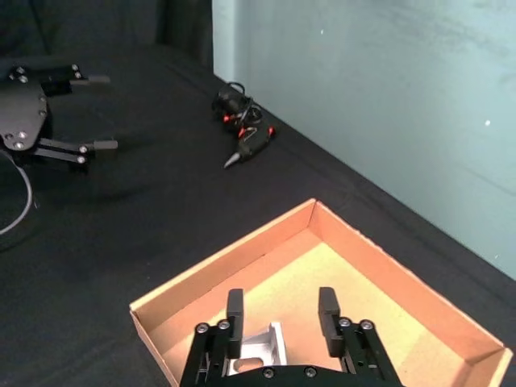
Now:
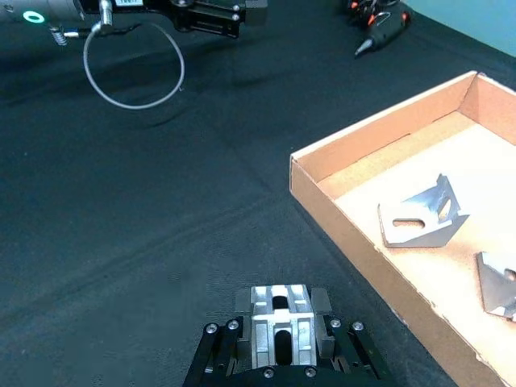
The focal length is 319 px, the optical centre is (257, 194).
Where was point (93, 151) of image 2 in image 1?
out of view
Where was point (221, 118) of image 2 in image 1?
[77, 241]
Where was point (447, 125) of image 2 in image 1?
[297, 244]
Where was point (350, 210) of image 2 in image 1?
hidden
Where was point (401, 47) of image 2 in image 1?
[267, 159]
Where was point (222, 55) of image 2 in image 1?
[93, 162]
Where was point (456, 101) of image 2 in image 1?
[304, 221]
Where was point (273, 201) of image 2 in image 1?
[118, 346]
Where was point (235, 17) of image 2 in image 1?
[81, 159]
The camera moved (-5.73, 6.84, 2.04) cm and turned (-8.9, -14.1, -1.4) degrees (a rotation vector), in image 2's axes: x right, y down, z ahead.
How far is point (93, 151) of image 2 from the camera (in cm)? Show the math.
Same point in image 1: out of view, so can't triangulate
Estimated depth ≈ 29.5 cm
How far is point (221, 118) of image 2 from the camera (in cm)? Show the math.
Same point in image 1: (77, 241)
Lens distortion: small
Without the rotation = (77, 241) rotated by (8.9, 14.1, 1.4) degrees = (170, 186)
Shift in y = 186 - 118 = 68 px
Pixels from centre = 186 - 194 = -8 px
Depth = (focal length * move down - pixels from centre * move ahead) / shift = (319 * 6.84 - (-8) * 2.04) / 68 = (2181.96 - (-16.32)) / 68 = 2198.28 / 68 = 32.3 cm
